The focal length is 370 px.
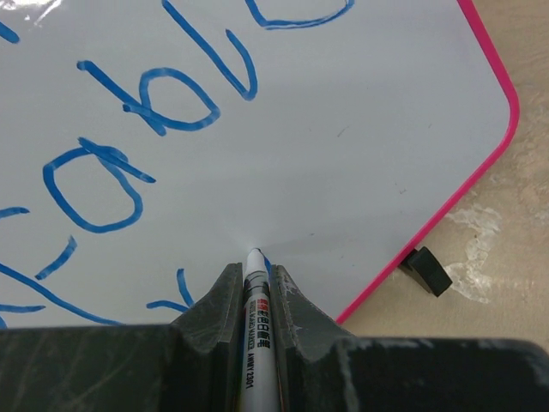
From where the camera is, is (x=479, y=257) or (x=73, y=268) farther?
(x=479, y=257)

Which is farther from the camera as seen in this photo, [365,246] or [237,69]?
[365,246]

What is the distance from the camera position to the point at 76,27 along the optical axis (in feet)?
0.43

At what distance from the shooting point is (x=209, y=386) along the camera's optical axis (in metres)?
0.05

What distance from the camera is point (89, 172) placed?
5.76 inches

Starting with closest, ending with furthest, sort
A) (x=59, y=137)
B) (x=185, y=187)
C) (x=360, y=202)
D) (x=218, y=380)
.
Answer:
(x=218, y=380), (x=59, y=137), (x=185, y=187), (x=360, y=202)

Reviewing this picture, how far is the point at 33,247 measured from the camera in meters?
0.15

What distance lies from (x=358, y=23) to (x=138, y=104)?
3.91 inches

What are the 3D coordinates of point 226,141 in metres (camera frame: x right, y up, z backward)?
(-0.021, 0.028, -0.160)

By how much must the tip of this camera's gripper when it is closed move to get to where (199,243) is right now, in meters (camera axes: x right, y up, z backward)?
(-0.029, 0.011, -0.024)

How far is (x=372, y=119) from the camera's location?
18.1 cm

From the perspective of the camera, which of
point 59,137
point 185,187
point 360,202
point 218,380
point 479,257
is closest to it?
point 218,380

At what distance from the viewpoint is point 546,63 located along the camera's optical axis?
24.7 centimetres

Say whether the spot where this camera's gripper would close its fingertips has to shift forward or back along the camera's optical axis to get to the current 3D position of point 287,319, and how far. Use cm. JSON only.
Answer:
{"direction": "back", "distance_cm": 5.9}

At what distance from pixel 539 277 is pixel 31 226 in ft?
0.87

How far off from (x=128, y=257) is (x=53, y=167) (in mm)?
48

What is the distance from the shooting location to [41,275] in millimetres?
154

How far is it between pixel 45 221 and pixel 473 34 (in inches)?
8.35

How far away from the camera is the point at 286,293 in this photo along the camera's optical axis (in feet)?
0.36

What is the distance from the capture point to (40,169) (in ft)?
0.46

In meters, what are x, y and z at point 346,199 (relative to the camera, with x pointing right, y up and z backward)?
(0.036, 0.003, -0.190)

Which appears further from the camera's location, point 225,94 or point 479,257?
point 479,257

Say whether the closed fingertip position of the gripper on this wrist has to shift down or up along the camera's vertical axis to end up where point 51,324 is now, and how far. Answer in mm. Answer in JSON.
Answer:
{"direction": "down", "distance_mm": 25}

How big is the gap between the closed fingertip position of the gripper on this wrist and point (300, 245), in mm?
48

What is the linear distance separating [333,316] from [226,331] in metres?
0.15

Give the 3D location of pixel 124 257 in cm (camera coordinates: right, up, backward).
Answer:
(-6.7, -2.3, -16.3)

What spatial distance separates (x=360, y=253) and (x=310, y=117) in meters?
0.08
